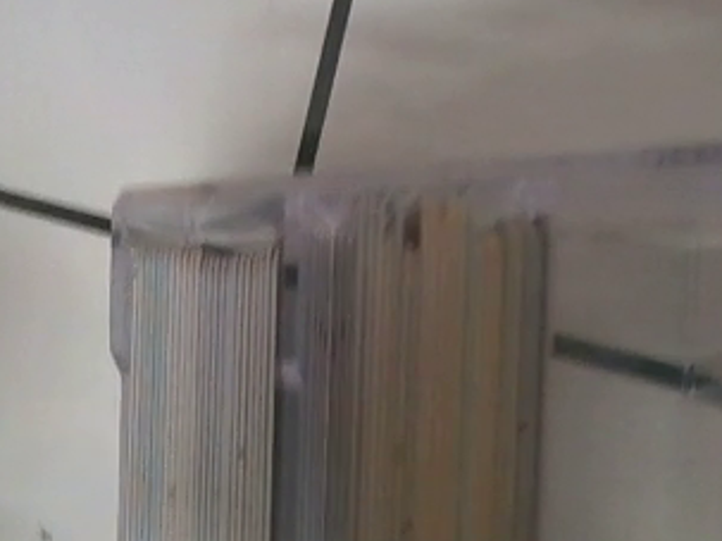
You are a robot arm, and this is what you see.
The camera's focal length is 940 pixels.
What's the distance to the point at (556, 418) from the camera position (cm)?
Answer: 15.5
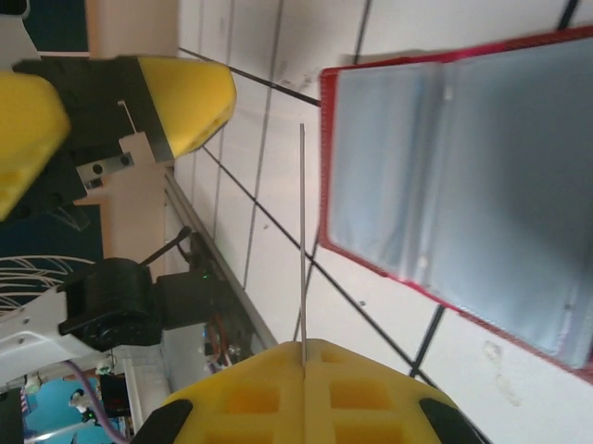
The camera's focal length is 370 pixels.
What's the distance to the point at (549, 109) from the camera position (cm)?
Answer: 11.2
